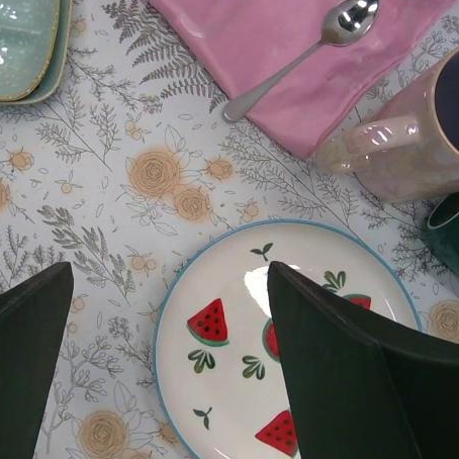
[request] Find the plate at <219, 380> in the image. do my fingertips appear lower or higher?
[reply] Higher.
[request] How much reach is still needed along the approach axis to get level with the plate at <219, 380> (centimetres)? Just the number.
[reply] 2.2
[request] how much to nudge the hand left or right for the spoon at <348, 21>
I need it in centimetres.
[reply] right by 15.2
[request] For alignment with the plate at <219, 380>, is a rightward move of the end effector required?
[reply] Yes.
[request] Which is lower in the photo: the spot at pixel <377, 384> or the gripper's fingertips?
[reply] The spot at pixel <377, 384>.
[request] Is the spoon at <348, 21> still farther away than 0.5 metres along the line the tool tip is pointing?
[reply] No.
